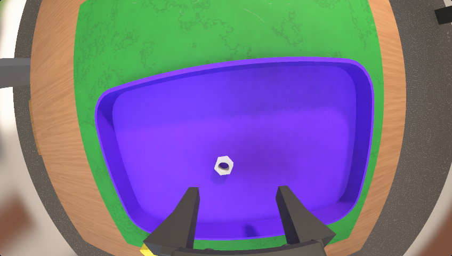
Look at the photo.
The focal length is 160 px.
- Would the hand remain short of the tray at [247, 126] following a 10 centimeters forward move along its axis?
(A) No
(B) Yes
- A
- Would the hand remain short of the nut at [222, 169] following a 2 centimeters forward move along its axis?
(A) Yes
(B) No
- A
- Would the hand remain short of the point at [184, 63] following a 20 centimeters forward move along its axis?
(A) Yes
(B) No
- B
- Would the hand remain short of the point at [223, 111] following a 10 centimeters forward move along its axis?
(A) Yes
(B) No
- B
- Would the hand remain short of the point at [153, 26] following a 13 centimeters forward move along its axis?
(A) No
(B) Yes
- A
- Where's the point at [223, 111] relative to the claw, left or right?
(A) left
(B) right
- A
